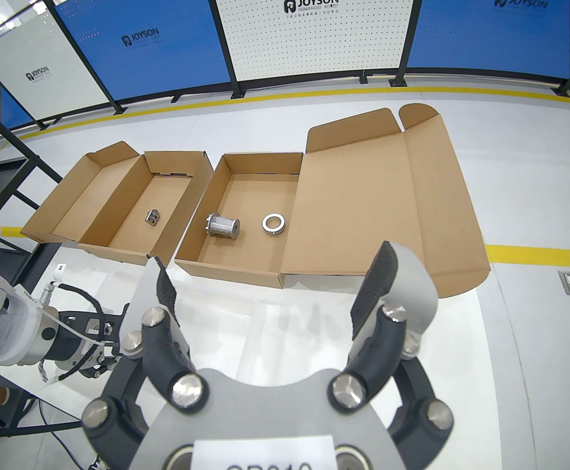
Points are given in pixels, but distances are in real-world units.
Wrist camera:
From point <407, 88> to point <48, 270> it is 192.5 cm.
From point <355, 58> to point <64, 99> it is 258.2 cm.
From point <499, 318> to point <417, 283> it is 93.7 cm.
The camera's distance to point <48, 270> comes out to 52.6 cm.
The camera depth at point <499, 318> is 65.9 cm.
Seen from the camera, of point <64, 99> and point <355, 58> the further one is point <64, 99>.
Point <417, 283> has a depth from the camera of 7.8 cm.
The z-distance from the camera to point <407, 88> is 131.2 cm.
